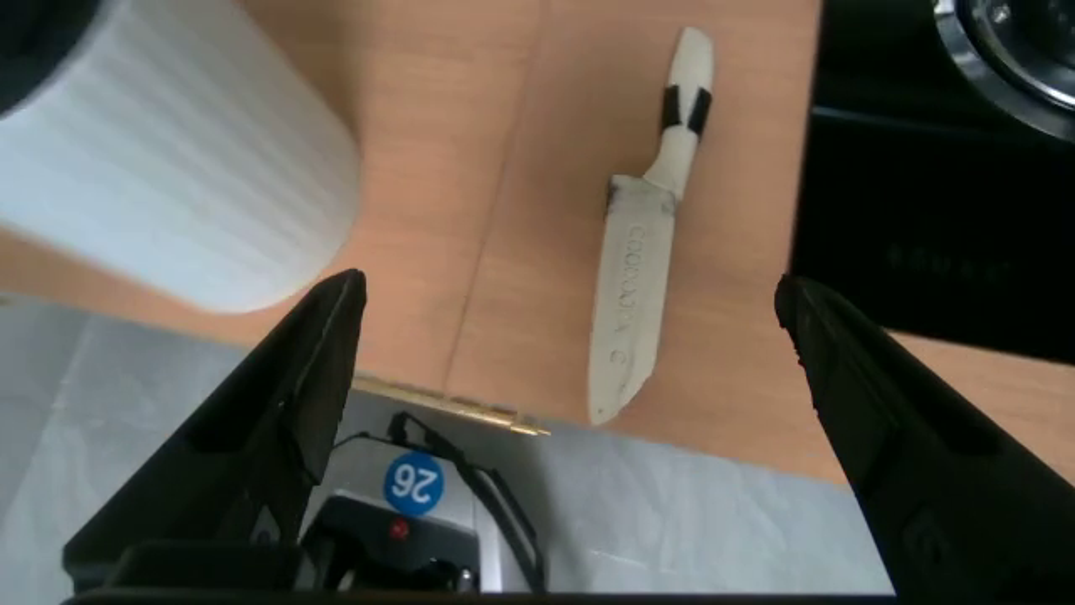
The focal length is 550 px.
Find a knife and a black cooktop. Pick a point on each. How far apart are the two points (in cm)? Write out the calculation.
Knife: at (644, 199), depth ≈ 34.4 cm
Black cooktop: at (934, 232), depth ≈ 32.6 cm
Offset across the image ≈ 17.5 cm
Depth offset = 34.4 - 32.6 = 1.8 cm
Straight-line distance = √(offset across the image² + depth offset²) = √(17.5² + 1.8²) = 17.6 cm
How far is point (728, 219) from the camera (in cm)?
34.1
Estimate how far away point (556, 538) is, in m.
1.050
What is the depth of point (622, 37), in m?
0.382
